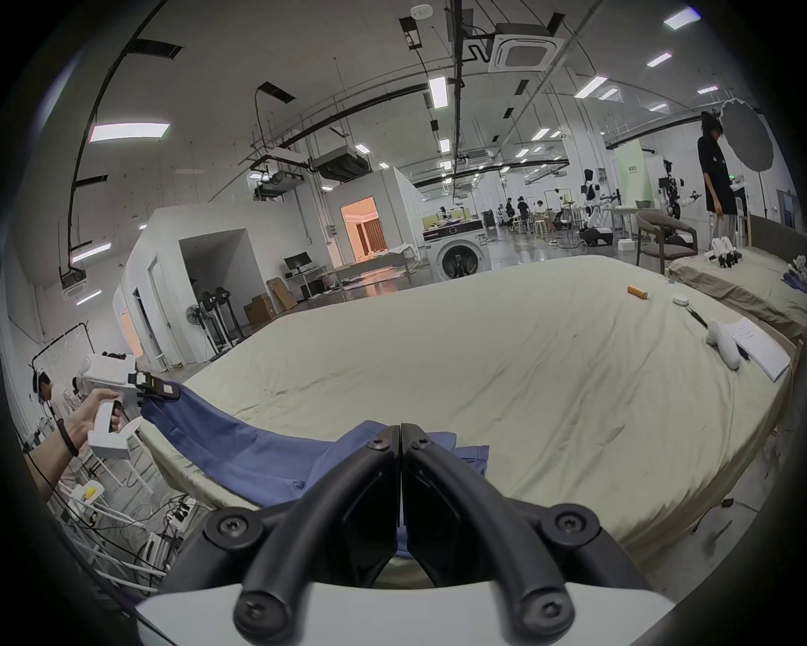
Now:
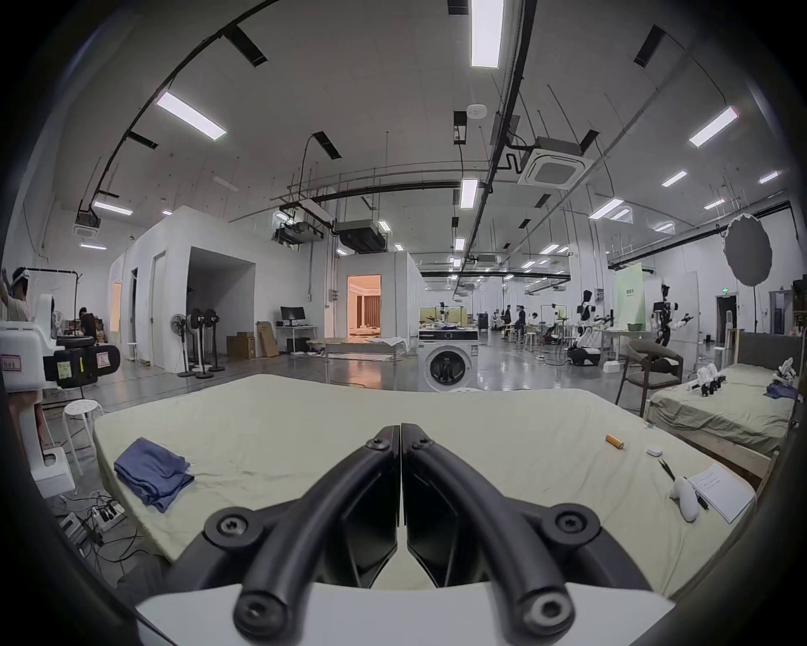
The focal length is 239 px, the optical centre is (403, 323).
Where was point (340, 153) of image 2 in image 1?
[292, 94]
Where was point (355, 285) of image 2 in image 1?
[351, 215]
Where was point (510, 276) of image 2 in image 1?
[506, 169]
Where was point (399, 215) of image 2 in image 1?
[374, 134]
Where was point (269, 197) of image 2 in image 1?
[236, 163]
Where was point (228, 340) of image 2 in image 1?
[246, 309]
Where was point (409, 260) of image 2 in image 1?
[398, 175]
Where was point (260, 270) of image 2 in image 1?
[253, 232]
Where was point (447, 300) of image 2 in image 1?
[448, 205]
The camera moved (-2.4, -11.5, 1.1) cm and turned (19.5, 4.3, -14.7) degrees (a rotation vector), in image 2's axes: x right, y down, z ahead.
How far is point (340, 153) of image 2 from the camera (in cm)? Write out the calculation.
In image 1: (292, 94)
Lens distortion: too large to triangulate
Estimated depth ~ 516.2 cm
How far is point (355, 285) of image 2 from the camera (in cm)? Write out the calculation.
In image 1: (351, 215)
Lens distortion: too large to triangulate
Estimated depth ~ 789.9 cm
